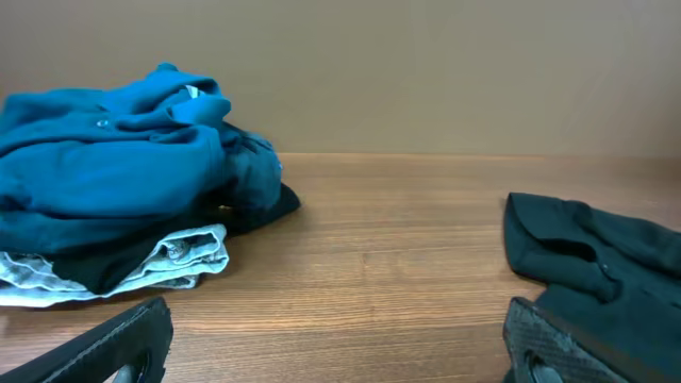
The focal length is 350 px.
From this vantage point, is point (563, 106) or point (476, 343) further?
point (563, 106)

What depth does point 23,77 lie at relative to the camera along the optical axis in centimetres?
51.0

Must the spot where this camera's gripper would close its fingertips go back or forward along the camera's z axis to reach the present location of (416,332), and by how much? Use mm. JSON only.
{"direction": "forward", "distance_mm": 204}

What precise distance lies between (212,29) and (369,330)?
463 mm

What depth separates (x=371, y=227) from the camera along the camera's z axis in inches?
17.01

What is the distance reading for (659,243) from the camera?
0.409 m

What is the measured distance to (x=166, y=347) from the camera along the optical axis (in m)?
0.094

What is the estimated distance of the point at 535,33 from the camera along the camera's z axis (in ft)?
1.803

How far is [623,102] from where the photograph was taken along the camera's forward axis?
0.632 metres

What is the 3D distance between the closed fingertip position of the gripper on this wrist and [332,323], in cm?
22.3

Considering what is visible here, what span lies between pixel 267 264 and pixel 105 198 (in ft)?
0.527

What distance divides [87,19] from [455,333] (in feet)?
2.001

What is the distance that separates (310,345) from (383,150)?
1.381 feet

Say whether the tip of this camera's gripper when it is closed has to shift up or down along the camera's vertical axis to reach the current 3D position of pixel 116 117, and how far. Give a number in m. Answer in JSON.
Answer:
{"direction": "up", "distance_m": 0.108}

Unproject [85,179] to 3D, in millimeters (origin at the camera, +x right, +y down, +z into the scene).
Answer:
(-201, -10, 269)

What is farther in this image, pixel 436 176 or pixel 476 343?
pixel 436 176

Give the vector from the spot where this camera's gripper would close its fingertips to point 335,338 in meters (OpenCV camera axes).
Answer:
(-0.004, 0.089, 0.194)

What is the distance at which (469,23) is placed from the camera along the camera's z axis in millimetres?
533

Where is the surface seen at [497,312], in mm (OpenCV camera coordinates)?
(148, 114, 325)

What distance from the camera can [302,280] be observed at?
0.346 meters

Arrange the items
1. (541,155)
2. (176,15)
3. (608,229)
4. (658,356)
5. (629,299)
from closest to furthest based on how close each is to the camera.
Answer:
(658,356) < (629,299) < (608,229) < (176,15) < (541,155)

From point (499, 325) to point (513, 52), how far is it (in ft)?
1.484

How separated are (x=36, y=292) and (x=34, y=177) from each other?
92 millimetres

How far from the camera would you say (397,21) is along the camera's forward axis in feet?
1.708

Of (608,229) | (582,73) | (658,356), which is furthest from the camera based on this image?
(582,73)

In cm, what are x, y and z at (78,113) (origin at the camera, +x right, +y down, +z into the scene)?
(-27.0, -8.1, 35.0)

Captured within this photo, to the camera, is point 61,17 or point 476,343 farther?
point 61,17
